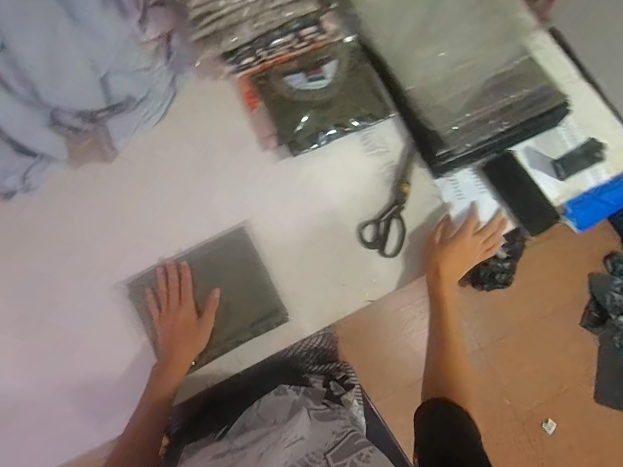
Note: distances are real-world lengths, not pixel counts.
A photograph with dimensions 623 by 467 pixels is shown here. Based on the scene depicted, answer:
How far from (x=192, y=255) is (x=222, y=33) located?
0.398 meters

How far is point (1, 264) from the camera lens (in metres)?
0.591

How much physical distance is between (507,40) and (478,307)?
110.9cm

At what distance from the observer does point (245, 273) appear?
0.551 meters

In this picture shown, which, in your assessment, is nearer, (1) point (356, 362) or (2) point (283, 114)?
(2) point (283, 114)

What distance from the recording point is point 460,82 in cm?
59.0

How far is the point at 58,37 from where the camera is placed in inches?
20.73

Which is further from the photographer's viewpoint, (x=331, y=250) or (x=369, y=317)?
(x=369, y=317)

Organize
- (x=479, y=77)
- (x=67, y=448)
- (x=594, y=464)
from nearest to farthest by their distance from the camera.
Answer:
(x=67, y=448) → (x=479, y=77) → (x=594, y=464)

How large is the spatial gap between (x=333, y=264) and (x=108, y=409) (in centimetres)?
43.5

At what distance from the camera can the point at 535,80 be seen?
1.933 feet

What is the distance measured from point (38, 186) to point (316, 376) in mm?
644

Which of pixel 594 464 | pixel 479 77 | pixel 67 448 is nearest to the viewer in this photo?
pixel 67 448

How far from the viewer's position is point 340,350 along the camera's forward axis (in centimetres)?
148.8

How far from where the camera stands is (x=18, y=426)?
483 millimetres

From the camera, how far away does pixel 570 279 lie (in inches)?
57.09

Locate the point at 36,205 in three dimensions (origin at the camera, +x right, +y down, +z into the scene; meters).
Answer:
(-0.534, -0.053, 0.605)

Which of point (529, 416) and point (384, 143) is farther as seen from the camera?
point (529, 416)

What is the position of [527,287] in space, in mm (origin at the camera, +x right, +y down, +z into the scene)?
(994, 250, 1428)

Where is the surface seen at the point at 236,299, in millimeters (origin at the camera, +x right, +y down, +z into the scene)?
(-129, 113, 534)

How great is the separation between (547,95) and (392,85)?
28.5 cm

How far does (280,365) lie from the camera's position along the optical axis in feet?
1.835

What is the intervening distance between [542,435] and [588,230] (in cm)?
94.1
